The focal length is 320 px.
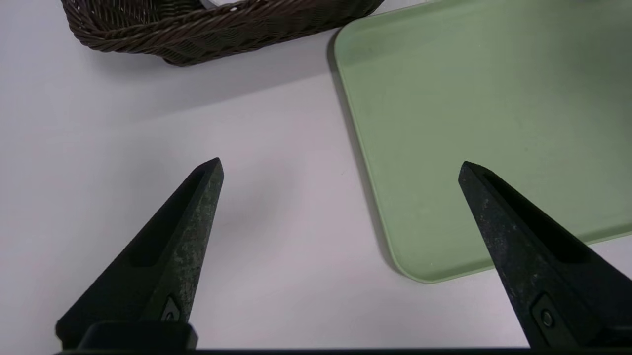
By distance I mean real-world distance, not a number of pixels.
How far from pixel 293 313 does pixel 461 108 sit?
0.257 m

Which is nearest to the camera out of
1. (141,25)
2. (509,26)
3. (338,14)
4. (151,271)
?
(151,271)

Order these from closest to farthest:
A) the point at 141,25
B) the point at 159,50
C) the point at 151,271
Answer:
the point at 151,271
the point at 141,25
the point at 159,50

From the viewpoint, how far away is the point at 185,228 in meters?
0.085

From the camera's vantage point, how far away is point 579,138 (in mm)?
304

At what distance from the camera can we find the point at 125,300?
0.065m

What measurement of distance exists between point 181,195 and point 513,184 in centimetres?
30.6

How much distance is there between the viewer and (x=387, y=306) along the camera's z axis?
0.944ft

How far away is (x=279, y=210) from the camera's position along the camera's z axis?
0.309 meters

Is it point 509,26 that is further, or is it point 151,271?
point 509,26

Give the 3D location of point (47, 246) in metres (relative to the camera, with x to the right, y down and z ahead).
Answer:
(-0.269, 0.067, 0.316)

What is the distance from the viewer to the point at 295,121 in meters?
0.325

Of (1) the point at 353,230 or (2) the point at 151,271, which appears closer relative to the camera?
(2) the point at 151,271

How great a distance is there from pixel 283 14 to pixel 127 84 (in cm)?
20.4

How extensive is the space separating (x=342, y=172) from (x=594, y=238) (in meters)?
0.237

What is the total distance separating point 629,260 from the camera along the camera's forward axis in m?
0.283

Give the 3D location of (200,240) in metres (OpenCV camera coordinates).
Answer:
(-0.035, 0.019, 0.097)

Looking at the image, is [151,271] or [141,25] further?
[141,25]

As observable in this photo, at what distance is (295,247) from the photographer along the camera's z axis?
0.302 meters

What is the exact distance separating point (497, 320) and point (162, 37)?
0.367 metres

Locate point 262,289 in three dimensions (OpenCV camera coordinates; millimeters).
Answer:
(-49, 102, 297)

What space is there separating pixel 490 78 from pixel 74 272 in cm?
45.8

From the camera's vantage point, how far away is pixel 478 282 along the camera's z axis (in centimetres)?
28.7
